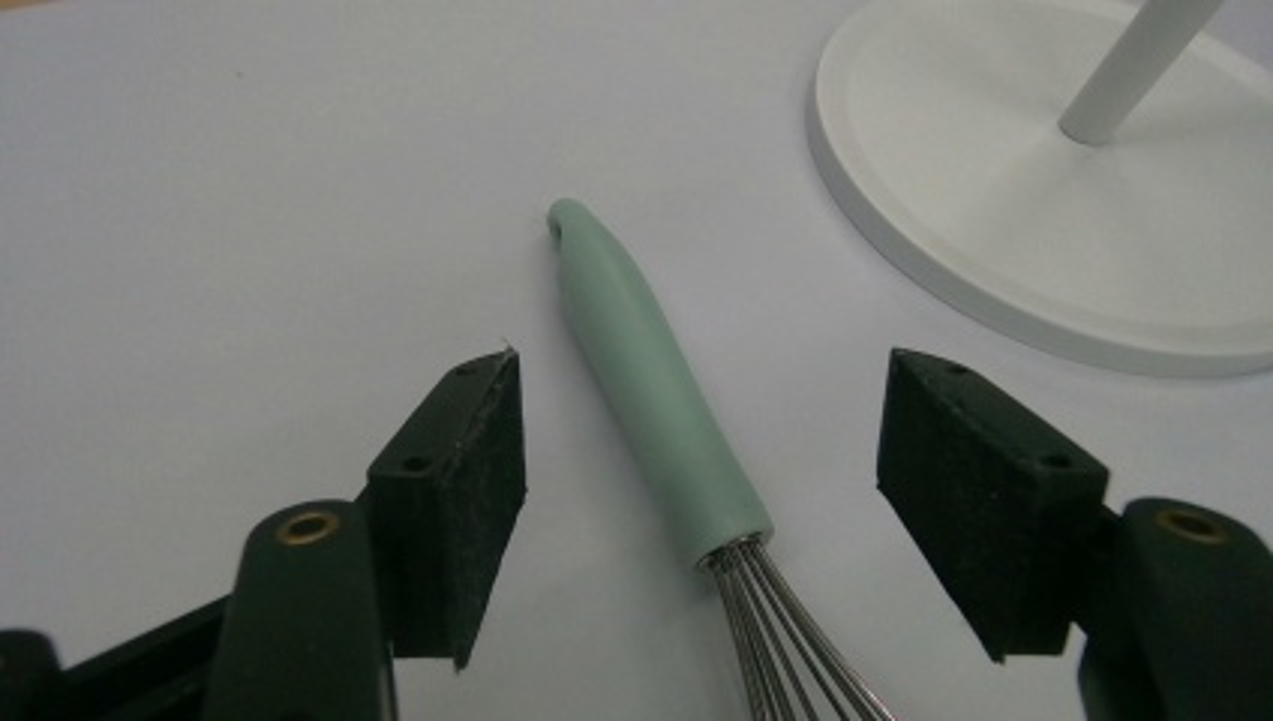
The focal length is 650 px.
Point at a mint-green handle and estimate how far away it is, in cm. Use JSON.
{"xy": [704, 491], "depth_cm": 14.7}
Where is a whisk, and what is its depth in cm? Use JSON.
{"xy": [794, 668], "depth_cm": 14.9}
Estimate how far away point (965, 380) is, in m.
0.090
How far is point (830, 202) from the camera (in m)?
0.232
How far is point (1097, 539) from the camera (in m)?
0.069
